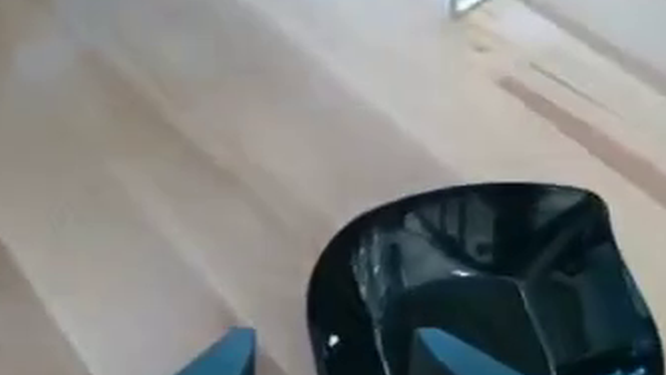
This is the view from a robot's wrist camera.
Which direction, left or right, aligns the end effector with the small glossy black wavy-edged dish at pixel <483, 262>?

Right.

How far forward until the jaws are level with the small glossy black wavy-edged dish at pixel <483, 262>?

About 2 in.

